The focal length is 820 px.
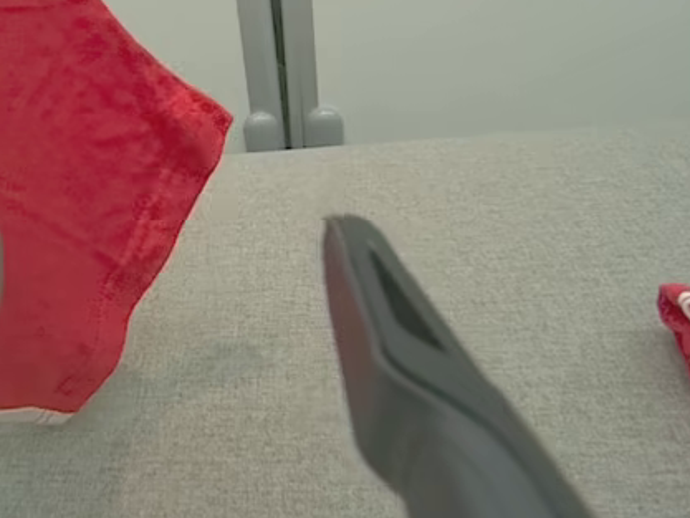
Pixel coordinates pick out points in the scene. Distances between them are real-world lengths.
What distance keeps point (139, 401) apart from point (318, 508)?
0.290 feet

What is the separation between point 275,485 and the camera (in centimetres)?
31.2

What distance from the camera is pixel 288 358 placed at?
36.4cm

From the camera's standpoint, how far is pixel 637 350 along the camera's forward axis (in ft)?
1.220

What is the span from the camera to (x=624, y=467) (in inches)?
12.73

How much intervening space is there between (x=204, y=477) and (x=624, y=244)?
0.781 feet

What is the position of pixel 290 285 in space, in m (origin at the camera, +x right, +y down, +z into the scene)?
(-0.027, 0.013, 0.407)

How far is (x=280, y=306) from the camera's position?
15.47 inches

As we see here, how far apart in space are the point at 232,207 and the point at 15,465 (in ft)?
0.694

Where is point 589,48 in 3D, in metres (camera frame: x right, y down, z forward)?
(0.240, -0.213, 0.889)

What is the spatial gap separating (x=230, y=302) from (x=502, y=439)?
0.321m

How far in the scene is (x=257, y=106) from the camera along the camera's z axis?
917 mm

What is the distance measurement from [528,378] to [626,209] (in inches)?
5.85

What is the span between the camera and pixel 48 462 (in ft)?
1.038

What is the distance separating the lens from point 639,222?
0.453 m

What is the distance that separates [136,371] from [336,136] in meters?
0.615

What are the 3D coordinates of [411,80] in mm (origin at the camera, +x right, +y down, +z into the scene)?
(69, -191, 906)

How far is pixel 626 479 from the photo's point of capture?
1.046 ft
